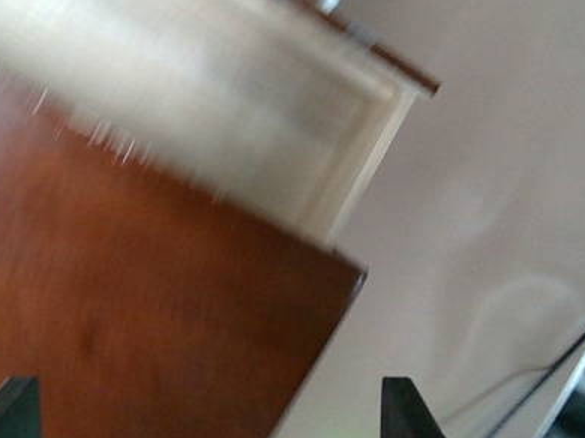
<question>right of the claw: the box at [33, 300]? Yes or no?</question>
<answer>no</answer>
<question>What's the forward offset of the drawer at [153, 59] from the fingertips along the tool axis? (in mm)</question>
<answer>approx. 226 millimetres</answer>
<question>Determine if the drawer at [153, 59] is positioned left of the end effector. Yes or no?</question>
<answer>yes</answer>
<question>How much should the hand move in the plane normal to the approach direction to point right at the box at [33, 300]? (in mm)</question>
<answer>left by 105 millimetres; down by 20 millimetres</answer>
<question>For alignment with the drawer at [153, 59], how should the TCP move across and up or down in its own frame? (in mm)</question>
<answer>left by 51 millimetres; up by 116 millimetres</answer>
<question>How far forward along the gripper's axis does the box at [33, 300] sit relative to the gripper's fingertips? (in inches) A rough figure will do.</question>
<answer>approx. 6 inches</answer>
